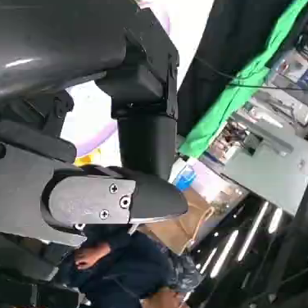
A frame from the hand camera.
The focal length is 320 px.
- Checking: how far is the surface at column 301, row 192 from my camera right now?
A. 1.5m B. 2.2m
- A.
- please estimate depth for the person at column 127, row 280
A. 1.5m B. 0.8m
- A.
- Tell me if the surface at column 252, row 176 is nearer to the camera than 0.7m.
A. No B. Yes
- A.
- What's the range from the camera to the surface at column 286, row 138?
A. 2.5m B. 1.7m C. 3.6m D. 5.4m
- B.
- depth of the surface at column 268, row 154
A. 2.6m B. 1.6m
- B.
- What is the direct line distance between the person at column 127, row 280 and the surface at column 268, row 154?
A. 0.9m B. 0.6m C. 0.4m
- A.
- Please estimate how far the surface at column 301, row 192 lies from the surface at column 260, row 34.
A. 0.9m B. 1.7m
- A.
